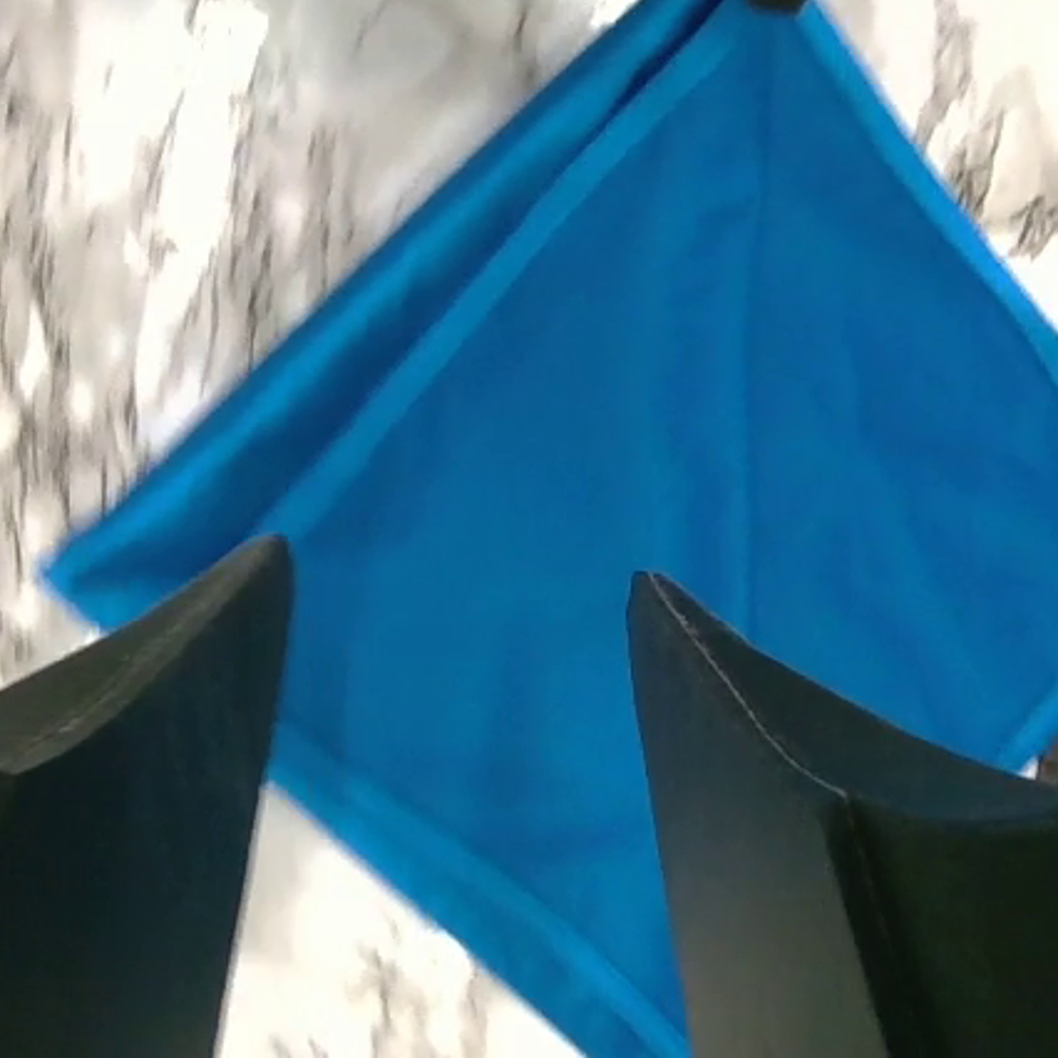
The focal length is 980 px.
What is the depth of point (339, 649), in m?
0.24
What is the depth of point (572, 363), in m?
0.25
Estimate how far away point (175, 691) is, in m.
0.10
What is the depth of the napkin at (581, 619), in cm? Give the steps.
Real span ≈ 24.2 cm
Edges: (345, 844), (985, 238)
Apparent span = √((985 − 345)² + (844 − 238)²) = 881 px
Depth = focal length × real span ÷ apparent span = 980 × 24.2 ÷ 881 = 26.9 cm
